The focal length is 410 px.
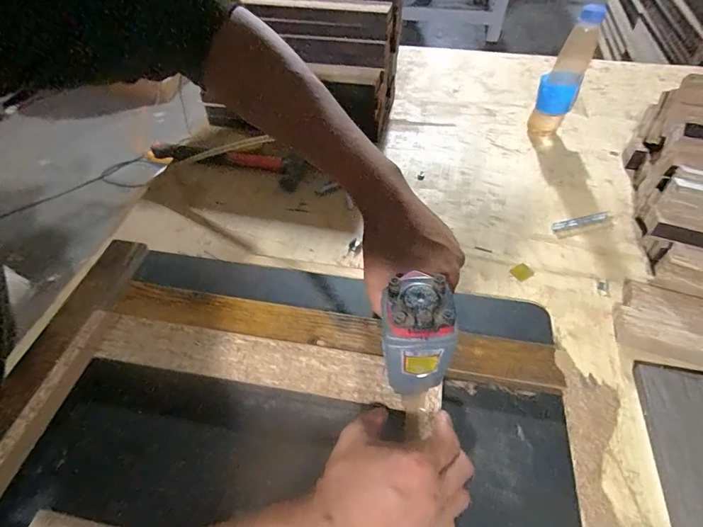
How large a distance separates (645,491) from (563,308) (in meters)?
0.190

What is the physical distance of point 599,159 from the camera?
0.676m

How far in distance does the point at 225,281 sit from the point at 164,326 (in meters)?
0.084

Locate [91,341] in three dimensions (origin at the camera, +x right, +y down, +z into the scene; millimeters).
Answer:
(-266, 79, 414)

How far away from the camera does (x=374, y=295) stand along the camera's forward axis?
31.0cm

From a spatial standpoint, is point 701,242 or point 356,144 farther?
point 701,242

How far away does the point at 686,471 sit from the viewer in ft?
1.179

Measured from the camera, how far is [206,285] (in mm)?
475

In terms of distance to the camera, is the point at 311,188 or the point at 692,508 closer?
the point at 692,508

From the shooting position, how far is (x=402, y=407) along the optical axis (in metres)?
0.366

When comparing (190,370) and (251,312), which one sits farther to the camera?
(251,312)

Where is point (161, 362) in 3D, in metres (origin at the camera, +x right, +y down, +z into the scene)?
(-0.187, 0.097, 0.398)

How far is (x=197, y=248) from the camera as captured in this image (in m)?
0.542

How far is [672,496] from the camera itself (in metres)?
0.350

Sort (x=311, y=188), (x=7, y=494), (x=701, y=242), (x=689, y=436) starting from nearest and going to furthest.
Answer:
(x=7, y=494) → (x=689, y=436) → (x=701, y=242) → (x=311, y=188)

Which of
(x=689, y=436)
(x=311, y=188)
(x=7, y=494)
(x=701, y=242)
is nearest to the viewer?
(x=7, y=494)

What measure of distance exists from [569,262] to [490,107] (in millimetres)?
389

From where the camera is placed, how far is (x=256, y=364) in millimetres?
396

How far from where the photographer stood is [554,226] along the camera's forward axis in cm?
56.1

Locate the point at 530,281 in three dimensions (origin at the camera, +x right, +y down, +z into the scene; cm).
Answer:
(22.3, 2.2, 50.4)

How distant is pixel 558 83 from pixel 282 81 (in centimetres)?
54.3

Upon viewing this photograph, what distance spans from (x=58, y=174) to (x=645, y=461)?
2.392 metres

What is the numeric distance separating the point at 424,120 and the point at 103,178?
6.017 feet
